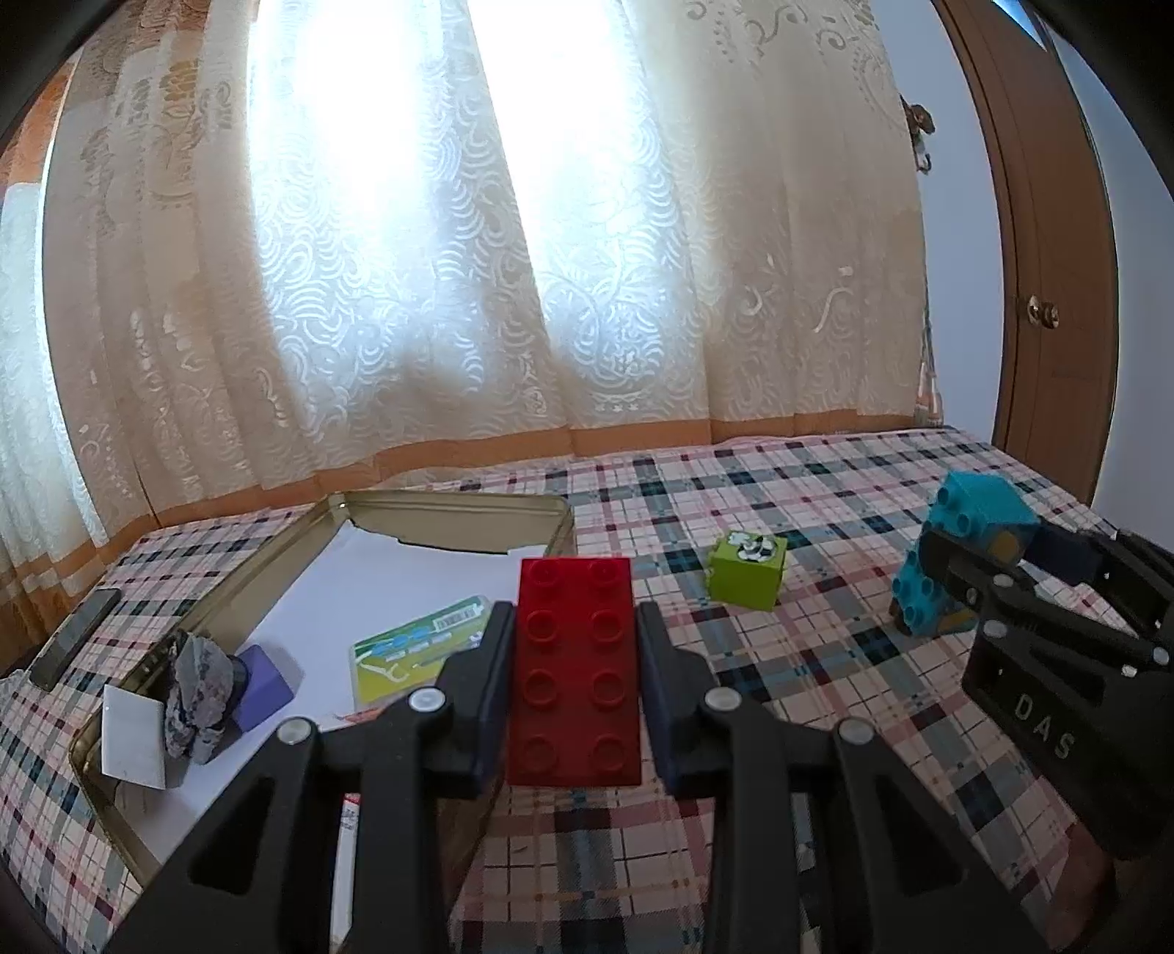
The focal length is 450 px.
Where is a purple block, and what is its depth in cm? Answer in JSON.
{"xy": [266, 690], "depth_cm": 17.6}
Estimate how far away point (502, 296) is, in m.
0.36
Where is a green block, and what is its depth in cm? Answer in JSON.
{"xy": [739, 581], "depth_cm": 23.5}
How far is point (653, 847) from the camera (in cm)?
12.6
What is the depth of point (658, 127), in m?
0.30
